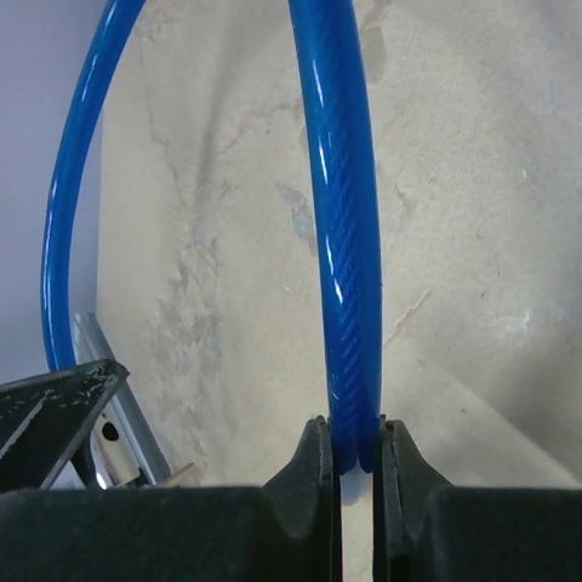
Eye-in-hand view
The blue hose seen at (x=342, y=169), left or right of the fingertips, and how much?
left: 0.3 cm
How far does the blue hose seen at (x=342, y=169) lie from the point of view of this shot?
approximately 9.2 cm
